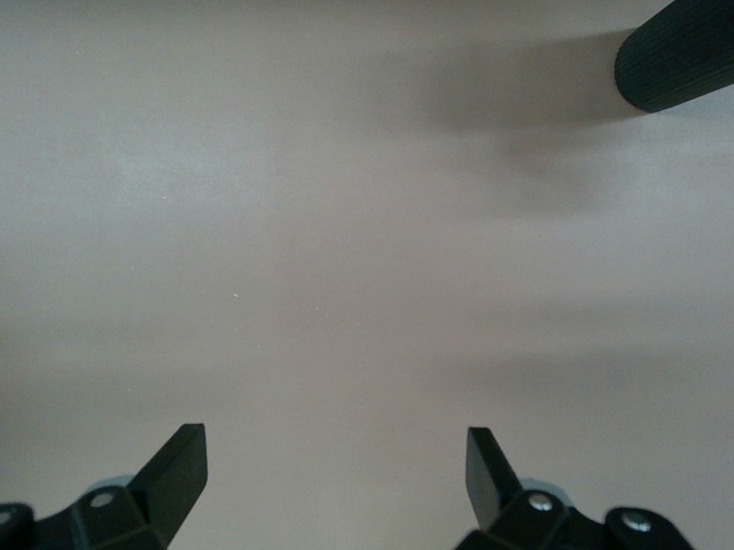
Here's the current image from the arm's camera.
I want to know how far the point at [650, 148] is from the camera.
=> Depth: 0.509 m.
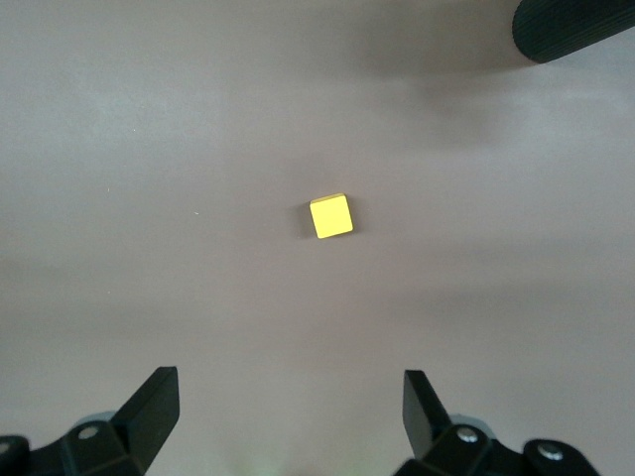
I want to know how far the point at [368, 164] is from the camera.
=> Depth: 0.555 m.
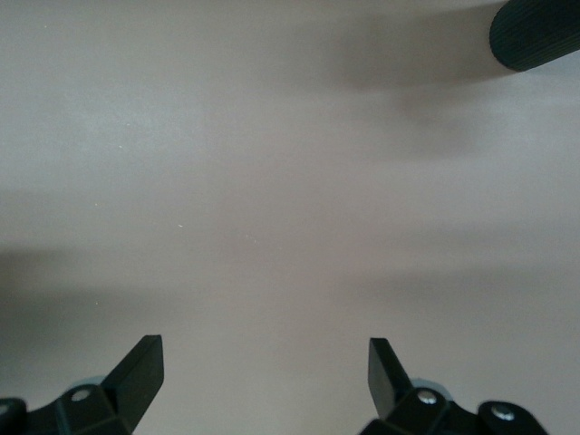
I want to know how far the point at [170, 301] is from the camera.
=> Depth: 0.551 m.
